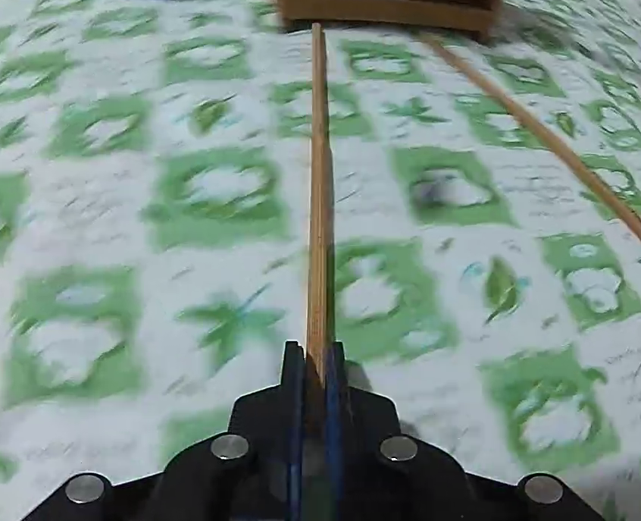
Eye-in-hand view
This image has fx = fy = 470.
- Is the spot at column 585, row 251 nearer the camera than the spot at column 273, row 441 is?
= no
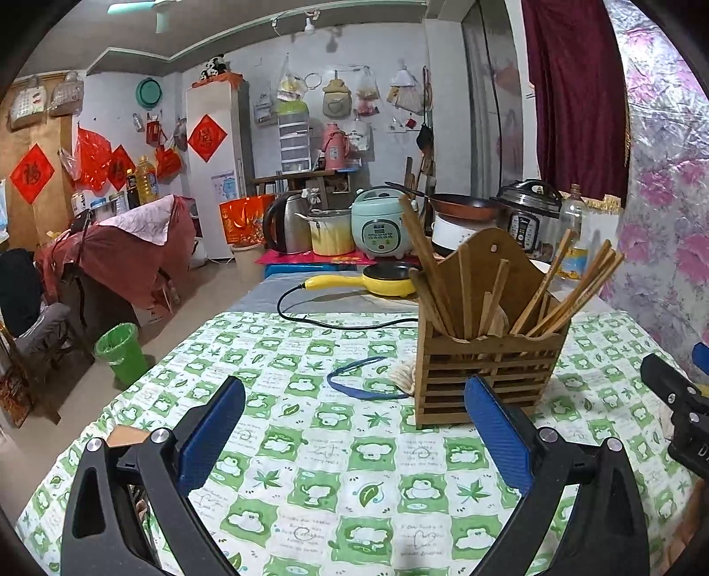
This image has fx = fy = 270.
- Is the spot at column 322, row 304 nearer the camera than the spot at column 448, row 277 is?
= no
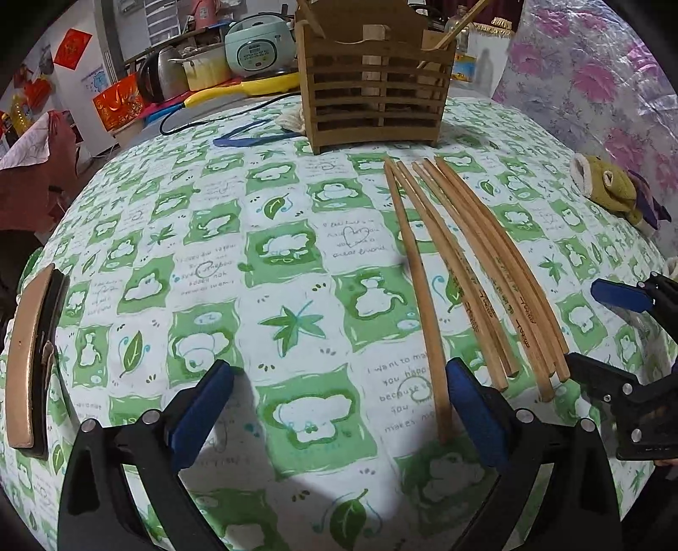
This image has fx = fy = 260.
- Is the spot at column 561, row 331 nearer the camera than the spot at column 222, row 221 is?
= yes
